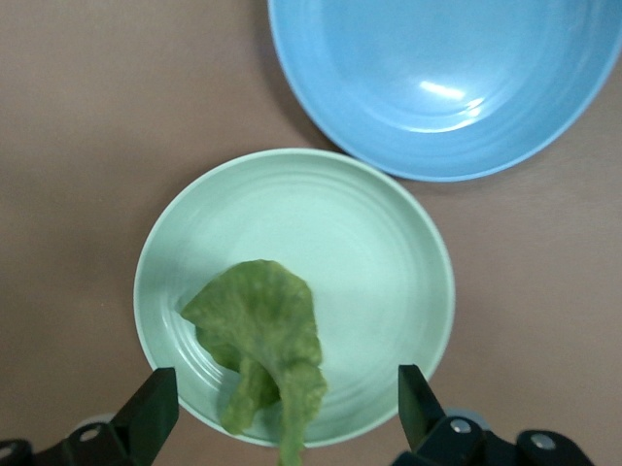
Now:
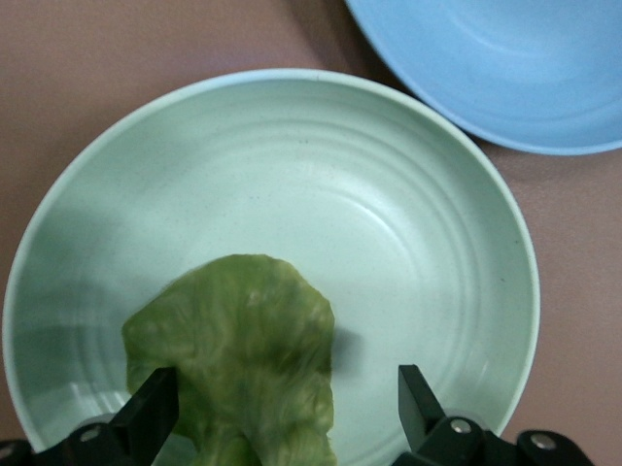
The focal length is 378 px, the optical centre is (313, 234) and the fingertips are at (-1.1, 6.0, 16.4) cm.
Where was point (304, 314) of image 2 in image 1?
[290, 291]
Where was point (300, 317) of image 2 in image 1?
[288, 293]
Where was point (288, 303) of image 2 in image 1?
[279, 286]
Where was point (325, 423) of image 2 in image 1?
[316, 360]
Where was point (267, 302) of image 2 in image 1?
[266, 287]
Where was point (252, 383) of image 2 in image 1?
[262, 336]
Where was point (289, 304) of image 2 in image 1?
[279, 286]
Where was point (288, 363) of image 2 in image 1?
[284, 322]
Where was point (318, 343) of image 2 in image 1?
[303, 309]
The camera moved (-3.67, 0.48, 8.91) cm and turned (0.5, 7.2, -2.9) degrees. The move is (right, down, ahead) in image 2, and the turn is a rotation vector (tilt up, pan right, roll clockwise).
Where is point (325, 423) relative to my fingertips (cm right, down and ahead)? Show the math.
In image 1: (316, 360)
Lens distortion: small
With the camera's turn undone = (316, 360) rotated by (-0.5, -7.2, 2.9) degrees = (262, 363)
Shift in x = 262 − 325 = -63 px
Pixels from centre = 262 − 313 = -51 px
Depth = (focal length × move right − pixels from centre × move ahead) ÷ shift = (378 × (-3.67) − (-51) × 8.91) ÷ (-63) = (-1387.26 − (-454.41)) ÷ (-63) = -932.85 ÷ (-63) = 14.8 cm
Right of the camera = (x − centre x) × depth ÷ focal length = (325 − 313) × 14.8 ÷ 378 = 0.5 cm
Down from the camera = (y − centre y) × depth ÷ focal length = (423 − 234) × 14.8 ÷ 378 = 7.4 cm
Offset = (right, down, depth) − fingertips = (0.5, 7.4, 14.8) − (-1.1, 6.0, 16.4) = (1.6, 1.4, -1.6) cm
If I closed now, would that point be between the fingertips? maybe
